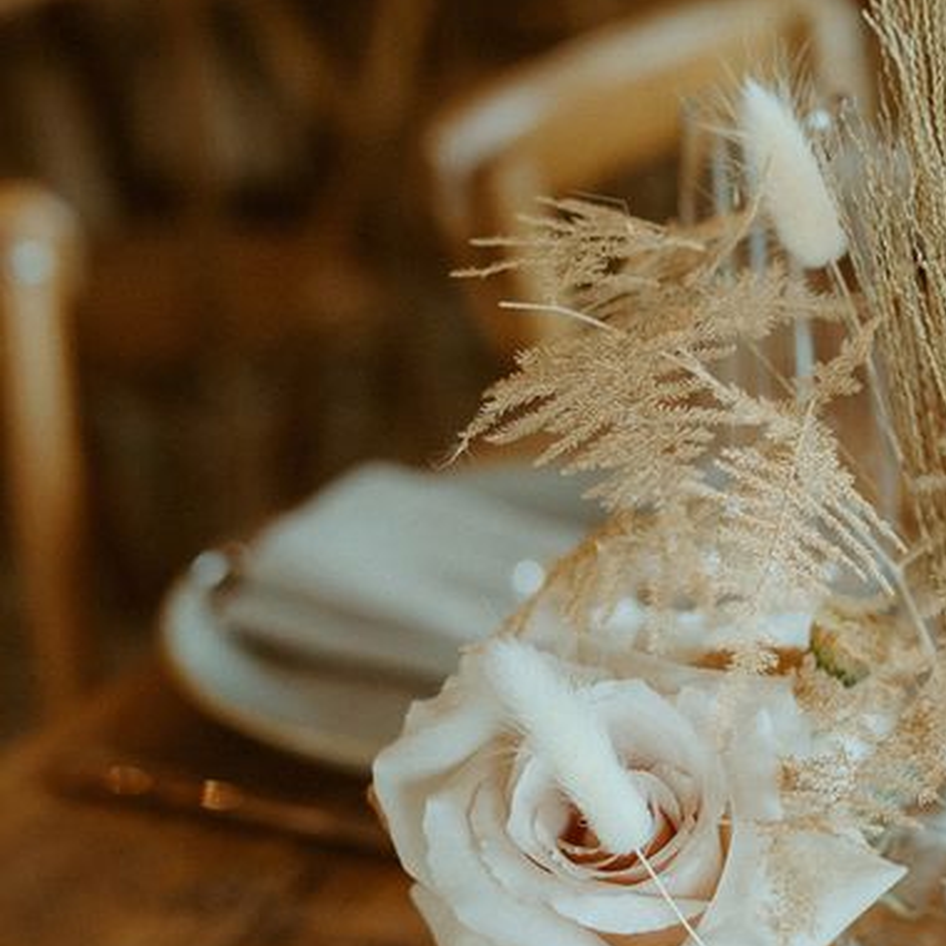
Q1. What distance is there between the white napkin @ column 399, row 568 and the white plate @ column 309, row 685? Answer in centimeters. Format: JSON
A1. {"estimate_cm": 6.0}

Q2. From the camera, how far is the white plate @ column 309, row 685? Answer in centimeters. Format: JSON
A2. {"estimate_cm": 152.5}

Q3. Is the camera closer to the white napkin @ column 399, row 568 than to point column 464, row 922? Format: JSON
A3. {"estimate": false}

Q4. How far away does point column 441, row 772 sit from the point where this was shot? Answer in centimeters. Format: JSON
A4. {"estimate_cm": 102.7}

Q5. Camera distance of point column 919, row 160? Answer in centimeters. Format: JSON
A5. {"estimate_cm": 101.0}

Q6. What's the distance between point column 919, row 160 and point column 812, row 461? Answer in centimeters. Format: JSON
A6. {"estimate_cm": 8.6}

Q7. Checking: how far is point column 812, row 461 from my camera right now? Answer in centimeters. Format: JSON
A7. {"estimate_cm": 100.9}

